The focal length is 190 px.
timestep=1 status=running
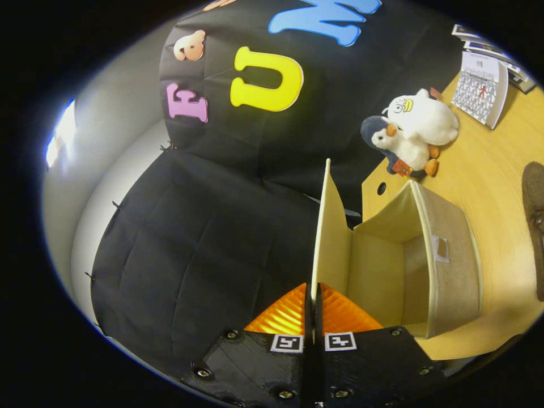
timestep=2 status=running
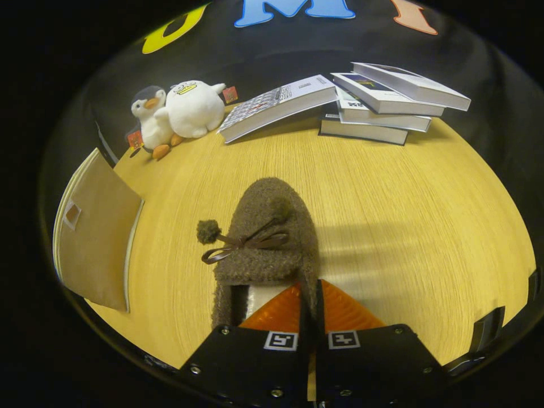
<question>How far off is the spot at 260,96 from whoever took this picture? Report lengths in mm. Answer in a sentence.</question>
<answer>The camera is 403 millimeters from the spot at 260,96.</answer>
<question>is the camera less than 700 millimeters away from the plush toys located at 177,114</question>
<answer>yes</answer>
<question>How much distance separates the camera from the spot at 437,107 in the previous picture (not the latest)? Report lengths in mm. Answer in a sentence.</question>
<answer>The camera is 248 millimeters from the spot at 437,107 in the previous picture (not the latest).</answer>
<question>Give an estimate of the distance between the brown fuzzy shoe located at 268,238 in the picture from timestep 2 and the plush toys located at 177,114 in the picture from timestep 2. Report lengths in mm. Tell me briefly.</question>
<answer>roughly 419 millimeters</answer>
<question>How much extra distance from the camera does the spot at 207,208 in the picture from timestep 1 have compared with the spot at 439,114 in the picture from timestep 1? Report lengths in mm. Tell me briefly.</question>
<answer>Roughly 696 millimeters.</answer>
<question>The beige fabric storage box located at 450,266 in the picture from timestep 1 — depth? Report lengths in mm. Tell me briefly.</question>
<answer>131 millimeters or so.</answer>
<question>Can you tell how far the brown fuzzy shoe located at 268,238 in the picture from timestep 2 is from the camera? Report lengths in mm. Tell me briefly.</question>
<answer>Approximately 150 millimeters.</answer>
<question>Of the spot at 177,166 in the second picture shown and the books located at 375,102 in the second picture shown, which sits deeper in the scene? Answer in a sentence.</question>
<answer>The spot at 177,166 in the second picture shown is the more distant one.</answer>
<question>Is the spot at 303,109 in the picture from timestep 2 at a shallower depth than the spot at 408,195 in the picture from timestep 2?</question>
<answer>no</answer>
